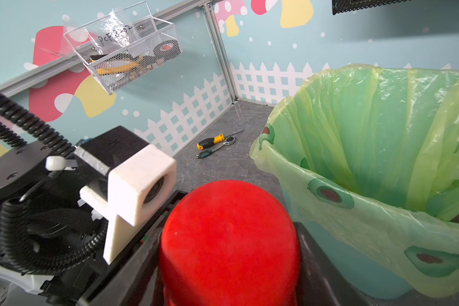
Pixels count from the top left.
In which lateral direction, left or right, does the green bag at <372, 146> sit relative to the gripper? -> right
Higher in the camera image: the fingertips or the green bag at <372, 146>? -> the green bag at <372, 146>
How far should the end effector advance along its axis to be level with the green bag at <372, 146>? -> approx. 0.202 metres
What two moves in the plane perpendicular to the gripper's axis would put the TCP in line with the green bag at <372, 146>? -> right: 0.244 metres and down: 0.055 metres
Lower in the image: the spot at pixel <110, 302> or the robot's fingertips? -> the spot at pixel <110, 302>
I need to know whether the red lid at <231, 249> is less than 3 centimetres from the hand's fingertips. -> yes
